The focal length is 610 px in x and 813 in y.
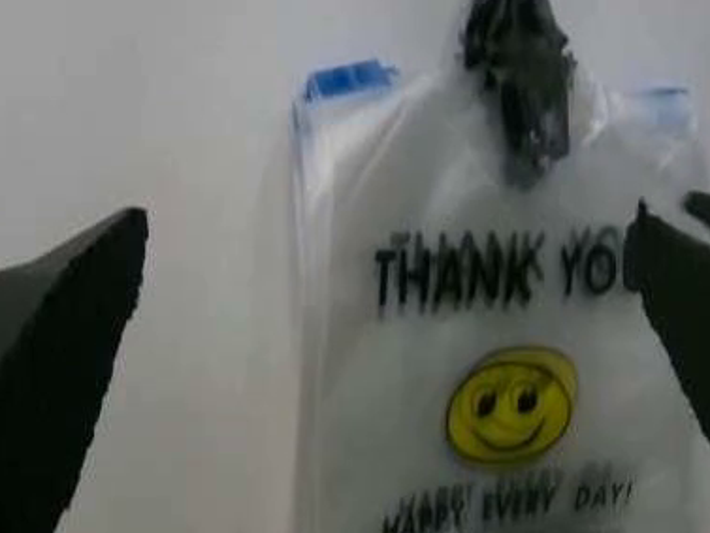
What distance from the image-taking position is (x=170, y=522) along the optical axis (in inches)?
17.90

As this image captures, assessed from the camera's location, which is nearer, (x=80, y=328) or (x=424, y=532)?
(x=80, y=328)

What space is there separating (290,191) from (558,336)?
225mm

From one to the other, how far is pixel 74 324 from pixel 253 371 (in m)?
0.36

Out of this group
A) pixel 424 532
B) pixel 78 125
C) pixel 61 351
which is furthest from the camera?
pixel 424 532

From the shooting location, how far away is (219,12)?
0.41 metres

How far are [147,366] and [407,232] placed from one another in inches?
7.80

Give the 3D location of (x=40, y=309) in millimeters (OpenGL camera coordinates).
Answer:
(-46, -5, -88)

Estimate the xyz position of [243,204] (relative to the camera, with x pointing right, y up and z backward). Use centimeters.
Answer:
(-8.0, 3.4, -43.6)

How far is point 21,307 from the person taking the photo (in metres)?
0.09

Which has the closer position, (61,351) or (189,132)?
(61,351)

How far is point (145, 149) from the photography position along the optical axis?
0.41 metres

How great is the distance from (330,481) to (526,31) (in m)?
0.28

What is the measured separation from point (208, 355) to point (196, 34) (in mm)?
171

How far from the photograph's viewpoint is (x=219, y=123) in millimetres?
423

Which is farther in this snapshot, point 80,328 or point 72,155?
point 72,155

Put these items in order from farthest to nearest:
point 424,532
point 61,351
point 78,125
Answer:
1. point 424,532
2. point 78,125
3. point 61,351

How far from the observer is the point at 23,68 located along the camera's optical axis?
38.3 centimetres

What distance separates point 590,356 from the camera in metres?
0.50

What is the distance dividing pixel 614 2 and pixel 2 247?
482 mm

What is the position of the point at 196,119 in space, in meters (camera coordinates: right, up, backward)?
(-0.110, 0.077, -0.418)

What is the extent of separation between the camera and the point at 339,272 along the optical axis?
402mm

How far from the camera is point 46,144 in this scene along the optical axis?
0.39m
